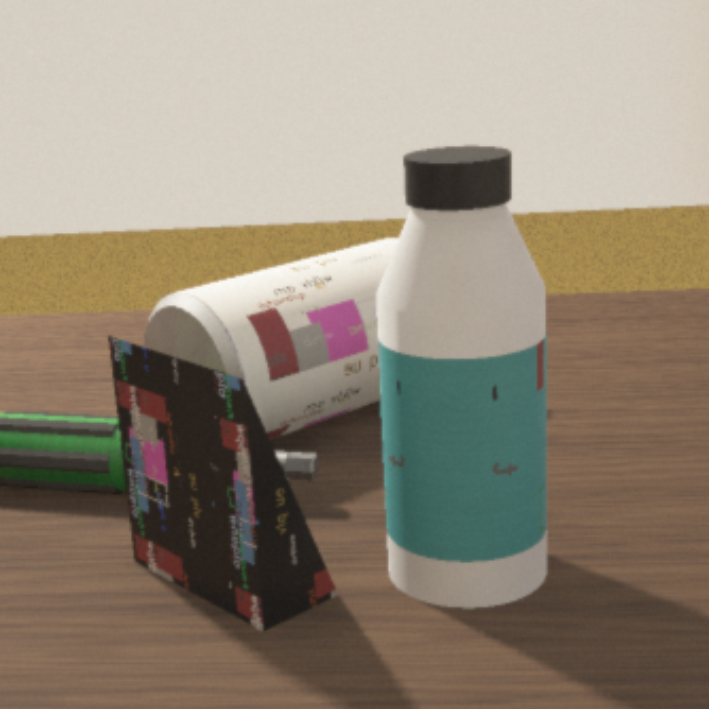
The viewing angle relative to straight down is 72 degrees.
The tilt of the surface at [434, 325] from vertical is 0 degrees.
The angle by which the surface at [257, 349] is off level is 64 degrees.
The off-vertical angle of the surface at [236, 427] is 0 degrees.
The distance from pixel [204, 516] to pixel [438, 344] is 0.09 m.
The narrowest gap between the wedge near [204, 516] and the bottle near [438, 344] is 0.02 m.
